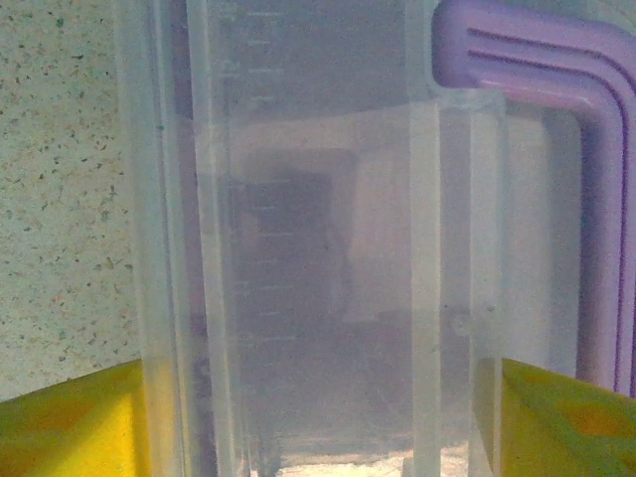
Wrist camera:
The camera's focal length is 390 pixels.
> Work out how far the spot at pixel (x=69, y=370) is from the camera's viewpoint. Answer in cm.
Approximately 19.0 centimeters.
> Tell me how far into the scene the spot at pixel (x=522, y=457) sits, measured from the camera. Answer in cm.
Roughly 7.5 centimeters.
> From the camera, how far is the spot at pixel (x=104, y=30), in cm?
Somewhere near 17.9 centimeters.
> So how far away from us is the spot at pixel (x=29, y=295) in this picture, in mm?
That's 184 millimeters.
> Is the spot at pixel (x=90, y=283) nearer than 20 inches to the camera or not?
yes
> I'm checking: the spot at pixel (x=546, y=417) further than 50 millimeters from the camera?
yes
